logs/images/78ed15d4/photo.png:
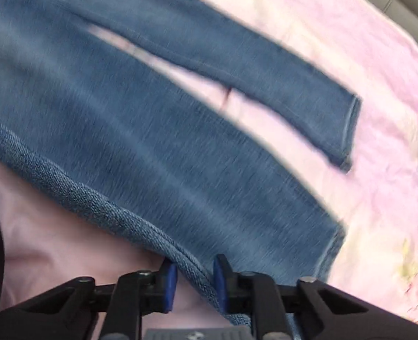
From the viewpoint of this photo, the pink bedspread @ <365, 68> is 547 millimetres away.
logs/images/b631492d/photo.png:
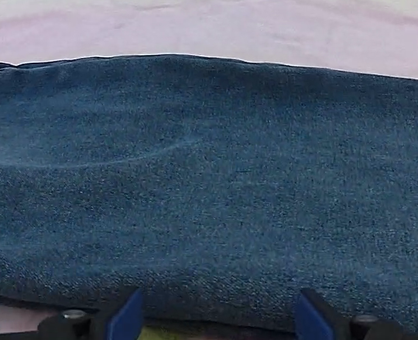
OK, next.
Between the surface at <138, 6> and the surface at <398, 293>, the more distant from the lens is the surface at <138, 6>.
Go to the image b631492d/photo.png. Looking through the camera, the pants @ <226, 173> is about 262 millimetres away.
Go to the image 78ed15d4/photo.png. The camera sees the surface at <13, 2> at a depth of 258 millimetres.
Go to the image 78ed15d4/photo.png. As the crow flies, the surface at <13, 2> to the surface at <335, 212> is 495 millimetres.
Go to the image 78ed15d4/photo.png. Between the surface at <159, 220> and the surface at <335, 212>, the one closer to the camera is the surface at <159, 220>.
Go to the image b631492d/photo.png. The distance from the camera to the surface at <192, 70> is 332 millimetres.
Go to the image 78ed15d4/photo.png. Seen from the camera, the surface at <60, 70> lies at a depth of 237 millimetres.
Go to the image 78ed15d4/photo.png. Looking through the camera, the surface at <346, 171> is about 322 millimetres away.
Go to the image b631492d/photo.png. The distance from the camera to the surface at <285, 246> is 211 millimetres.
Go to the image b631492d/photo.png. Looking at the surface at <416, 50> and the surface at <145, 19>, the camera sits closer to the surface at <416, 50>.
